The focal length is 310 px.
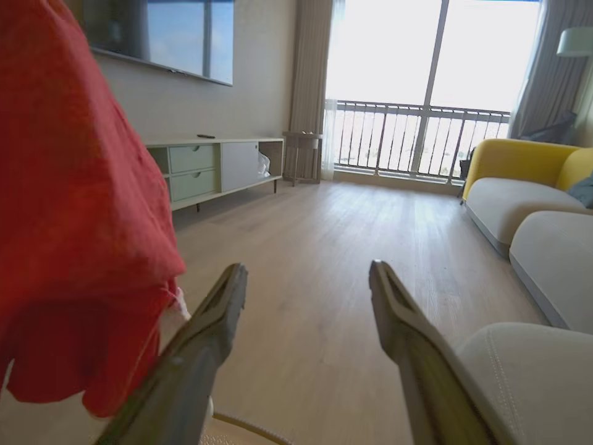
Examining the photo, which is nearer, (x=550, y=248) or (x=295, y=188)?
(x=550, y=248)

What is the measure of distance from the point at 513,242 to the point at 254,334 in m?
1.30

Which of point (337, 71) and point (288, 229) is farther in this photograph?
point (337, 71)

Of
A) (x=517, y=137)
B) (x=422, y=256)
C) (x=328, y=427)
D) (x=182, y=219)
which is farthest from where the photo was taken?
(x=517, y=137)

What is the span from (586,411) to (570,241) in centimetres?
95.1

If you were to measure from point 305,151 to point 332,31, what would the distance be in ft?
4.25

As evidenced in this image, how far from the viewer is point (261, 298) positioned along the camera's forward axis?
3.758 ft

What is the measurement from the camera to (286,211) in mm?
2302

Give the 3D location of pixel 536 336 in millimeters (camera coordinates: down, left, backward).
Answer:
(168, -354, -435)

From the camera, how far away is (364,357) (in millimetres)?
880

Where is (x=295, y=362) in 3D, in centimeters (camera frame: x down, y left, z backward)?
(38.7, 0.2, -84.5)

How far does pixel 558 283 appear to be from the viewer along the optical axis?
39.33 inches

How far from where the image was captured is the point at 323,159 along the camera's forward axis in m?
3.58

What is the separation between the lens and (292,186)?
10.509 feet

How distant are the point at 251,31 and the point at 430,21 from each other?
1.97m

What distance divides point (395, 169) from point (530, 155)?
5.067ft

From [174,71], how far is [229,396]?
5.945ft

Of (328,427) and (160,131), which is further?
(160,131)

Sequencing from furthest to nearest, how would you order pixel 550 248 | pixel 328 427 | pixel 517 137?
pixel 517 137 → pixel 550 248 → pixel 328 427

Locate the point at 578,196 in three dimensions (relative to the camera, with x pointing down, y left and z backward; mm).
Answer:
(-136, -1495, -1550)

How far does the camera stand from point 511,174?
7.702 feet

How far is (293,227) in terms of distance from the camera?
196.7cm

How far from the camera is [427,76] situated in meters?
3.32
